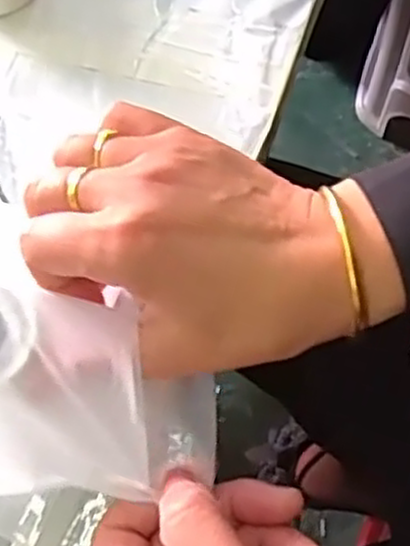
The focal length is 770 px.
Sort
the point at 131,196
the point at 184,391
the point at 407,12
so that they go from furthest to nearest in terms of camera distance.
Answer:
the point at 407,12 > the point at 184,391 > the point at 131,196

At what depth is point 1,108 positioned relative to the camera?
1.274ft

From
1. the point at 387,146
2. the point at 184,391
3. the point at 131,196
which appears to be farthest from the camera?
the point at 387,146

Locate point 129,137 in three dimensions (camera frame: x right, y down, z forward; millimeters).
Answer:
(-30, -55, 314)

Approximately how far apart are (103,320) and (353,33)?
983 millimetres

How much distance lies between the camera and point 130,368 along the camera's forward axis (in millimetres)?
298

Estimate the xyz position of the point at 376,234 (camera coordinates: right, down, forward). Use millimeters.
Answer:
(64, -14, 288)

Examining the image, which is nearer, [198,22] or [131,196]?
[131,196]

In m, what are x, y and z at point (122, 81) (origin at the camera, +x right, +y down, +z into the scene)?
(-0.042, -0.097, 0.389)

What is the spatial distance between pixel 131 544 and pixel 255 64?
0.229 m

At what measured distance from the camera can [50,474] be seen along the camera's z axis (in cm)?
30.0

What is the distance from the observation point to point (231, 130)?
0.378 meters

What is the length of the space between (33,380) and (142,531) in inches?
2.80

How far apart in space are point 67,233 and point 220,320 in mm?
64

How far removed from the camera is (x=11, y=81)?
0.393 metres

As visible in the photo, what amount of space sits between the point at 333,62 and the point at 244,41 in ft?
2.763

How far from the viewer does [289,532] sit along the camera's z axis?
12.18 inches

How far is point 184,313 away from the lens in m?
0.284

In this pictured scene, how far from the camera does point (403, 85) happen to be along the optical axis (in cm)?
101.7

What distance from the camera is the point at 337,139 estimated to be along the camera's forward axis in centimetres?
117.0

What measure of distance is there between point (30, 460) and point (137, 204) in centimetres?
10.4

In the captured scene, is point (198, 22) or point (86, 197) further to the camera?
point (198, 22)
